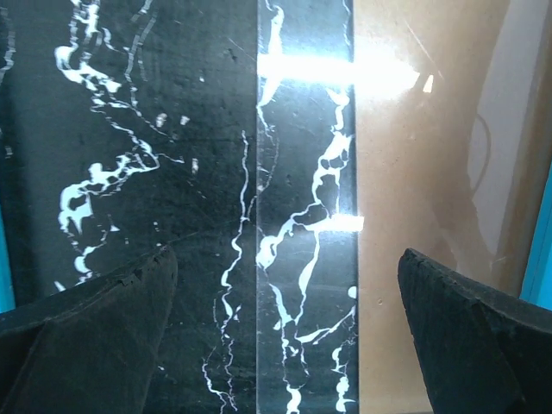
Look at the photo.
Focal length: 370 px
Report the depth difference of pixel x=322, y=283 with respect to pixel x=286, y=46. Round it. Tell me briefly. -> Close to 4 cm.
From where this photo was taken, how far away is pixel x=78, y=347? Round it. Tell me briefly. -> I'd say 8 cm.
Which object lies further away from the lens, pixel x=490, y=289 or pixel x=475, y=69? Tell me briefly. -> The more distant is pixel x=475, y=69.
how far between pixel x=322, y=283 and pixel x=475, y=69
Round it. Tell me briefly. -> Somewhere around 15 cm.
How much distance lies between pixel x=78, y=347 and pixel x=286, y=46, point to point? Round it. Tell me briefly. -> It comes to 16 cm.
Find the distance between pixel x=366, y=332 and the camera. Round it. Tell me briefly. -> 23 cm, roughly.
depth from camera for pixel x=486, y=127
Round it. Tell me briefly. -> Roughly 21 cm.
